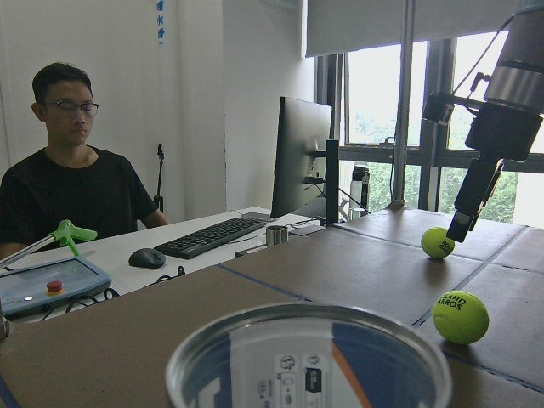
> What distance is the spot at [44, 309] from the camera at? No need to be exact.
Around 0.8 meters.
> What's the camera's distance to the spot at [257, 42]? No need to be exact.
Around 2.5 meters.
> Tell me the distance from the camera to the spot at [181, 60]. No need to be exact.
Around 2.5 meters.
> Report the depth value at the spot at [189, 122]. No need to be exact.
Around 2.5 meters.
